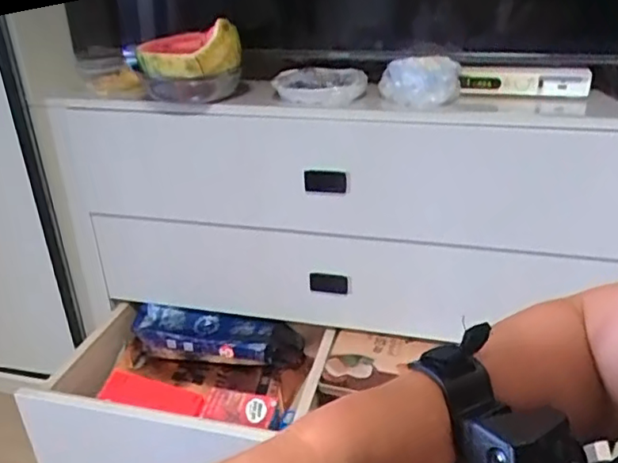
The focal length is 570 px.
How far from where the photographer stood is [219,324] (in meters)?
1.185

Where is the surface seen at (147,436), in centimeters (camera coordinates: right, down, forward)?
(-26.5, 33.7, 93.7)

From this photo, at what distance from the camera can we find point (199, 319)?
1.197 metres

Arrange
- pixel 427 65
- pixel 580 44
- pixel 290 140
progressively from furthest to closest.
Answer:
pixel 580 44 > pixel 290 140 > pixel 427 65

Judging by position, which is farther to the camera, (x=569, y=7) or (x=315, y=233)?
(x=569, y=7)

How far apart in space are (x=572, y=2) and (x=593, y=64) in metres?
0.774

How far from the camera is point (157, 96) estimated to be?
3.473 feet

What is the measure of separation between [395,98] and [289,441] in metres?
0.720

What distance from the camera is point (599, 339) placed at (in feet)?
1.111

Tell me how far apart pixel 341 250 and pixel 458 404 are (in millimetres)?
724

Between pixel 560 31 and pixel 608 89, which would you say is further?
pixel 560 31

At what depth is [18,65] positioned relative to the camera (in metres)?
1.593

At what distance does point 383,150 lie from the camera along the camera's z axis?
0.911 meters

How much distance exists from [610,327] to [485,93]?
25.70 inches

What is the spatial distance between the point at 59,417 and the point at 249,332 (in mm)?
375

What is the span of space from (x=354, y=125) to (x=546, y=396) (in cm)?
64.4

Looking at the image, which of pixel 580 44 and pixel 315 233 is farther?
pixel 580 44

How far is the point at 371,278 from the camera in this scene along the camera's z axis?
1051 mm

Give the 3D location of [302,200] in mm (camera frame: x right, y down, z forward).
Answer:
(-12, -56, 1043)

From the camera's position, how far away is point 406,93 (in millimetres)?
883

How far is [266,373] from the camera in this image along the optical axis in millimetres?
1161

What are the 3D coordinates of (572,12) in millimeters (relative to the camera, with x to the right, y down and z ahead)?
(712, -592, 1541)

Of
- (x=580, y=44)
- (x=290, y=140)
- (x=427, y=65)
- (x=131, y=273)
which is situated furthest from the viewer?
(x=580, y=44)
